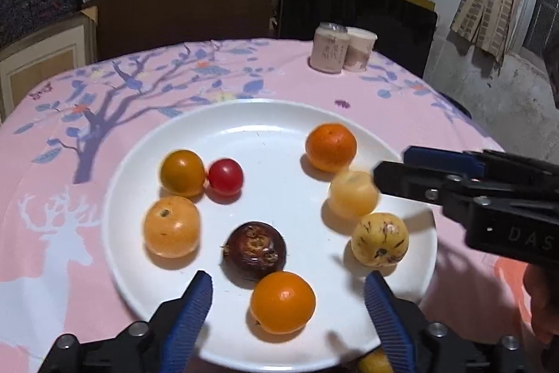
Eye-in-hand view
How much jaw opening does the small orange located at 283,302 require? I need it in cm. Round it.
3 centimeters.
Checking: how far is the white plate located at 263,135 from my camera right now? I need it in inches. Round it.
11 inches.
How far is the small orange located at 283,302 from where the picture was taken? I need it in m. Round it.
0.14 meters.
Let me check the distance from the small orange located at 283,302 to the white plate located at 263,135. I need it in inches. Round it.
7 inches.
